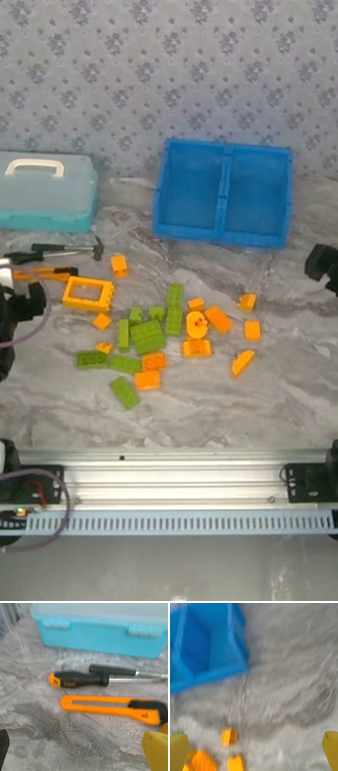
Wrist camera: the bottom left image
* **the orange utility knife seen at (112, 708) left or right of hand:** Right
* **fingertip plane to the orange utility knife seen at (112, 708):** 0.096 metres
